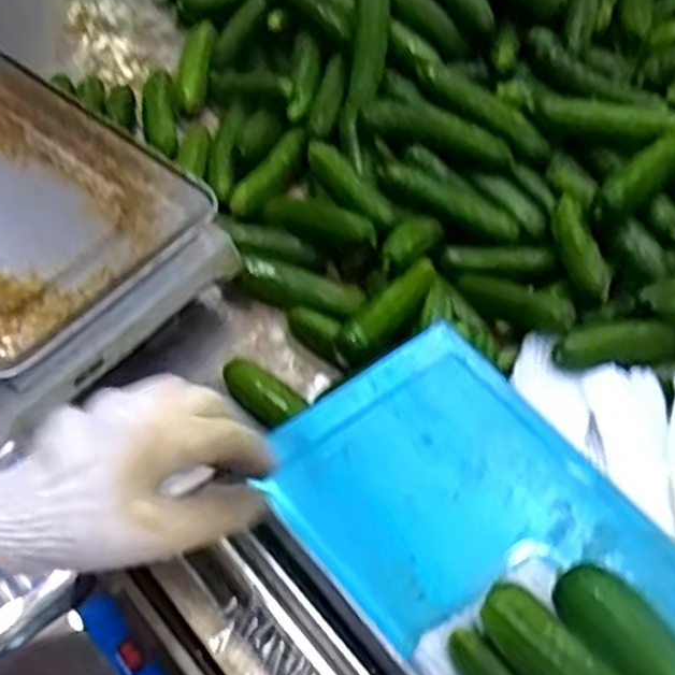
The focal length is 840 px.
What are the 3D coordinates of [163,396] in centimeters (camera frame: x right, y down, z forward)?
(-8.1, 2.7, 38.6)

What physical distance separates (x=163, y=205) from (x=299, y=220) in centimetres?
15.1

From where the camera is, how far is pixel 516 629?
15.15 inches

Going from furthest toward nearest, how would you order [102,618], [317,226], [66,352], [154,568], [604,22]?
[604,22] → [317,226] → [66,352] → [102,618] → [154,568]

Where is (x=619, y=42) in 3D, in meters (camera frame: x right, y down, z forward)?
(0.258, -0.269, 0.918)

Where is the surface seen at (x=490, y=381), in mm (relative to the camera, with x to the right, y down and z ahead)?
(92, 30, 546)

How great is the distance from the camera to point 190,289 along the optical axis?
69.3 cm

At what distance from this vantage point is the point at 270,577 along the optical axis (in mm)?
447

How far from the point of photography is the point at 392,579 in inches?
17.58

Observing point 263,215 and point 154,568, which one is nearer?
point 154,568

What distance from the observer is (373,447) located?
497 millimetres

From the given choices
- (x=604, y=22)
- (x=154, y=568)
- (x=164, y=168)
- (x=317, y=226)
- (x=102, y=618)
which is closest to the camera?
(x=154, y=568)

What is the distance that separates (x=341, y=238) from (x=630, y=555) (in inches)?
15.88

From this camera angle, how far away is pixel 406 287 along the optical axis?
0.72 metres

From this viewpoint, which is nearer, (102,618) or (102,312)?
(102,618)

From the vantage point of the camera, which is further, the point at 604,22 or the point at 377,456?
the point at 604,22

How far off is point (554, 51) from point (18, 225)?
1.768 feet

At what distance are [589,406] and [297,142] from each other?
1.236ft

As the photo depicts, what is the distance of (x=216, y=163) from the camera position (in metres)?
0.82

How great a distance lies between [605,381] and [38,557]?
1.600 feet

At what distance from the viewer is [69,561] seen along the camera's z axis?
1.114 feet

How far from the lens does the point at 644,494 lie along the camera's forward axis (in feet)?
2.18

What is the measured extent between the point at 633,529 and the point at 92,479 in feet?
1.02
